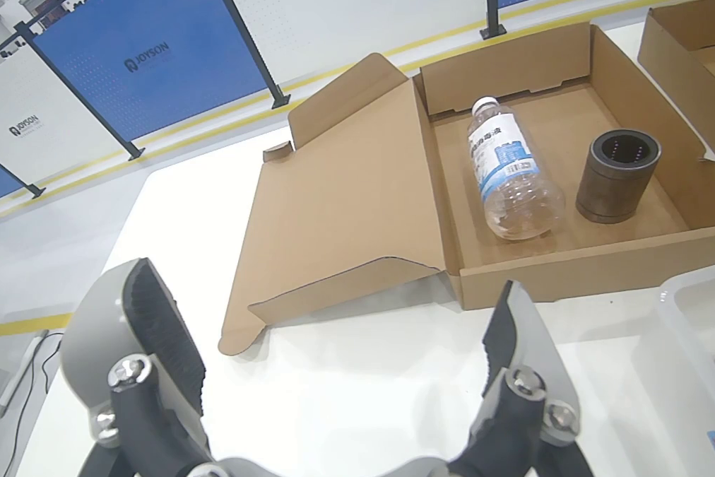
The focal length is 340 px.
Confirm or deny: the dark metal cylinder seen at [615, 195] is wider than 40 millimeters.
yes
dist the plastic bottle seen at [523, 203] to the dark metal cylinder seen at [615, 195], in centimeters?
7.6 centimeters
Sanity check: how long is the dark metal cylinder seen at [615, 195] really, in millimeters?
83 millimeters
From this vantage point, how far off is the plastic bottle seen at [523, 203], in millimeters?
292 millimeters
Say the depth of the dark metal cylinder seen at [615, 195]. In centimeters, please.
27.9 centimeters
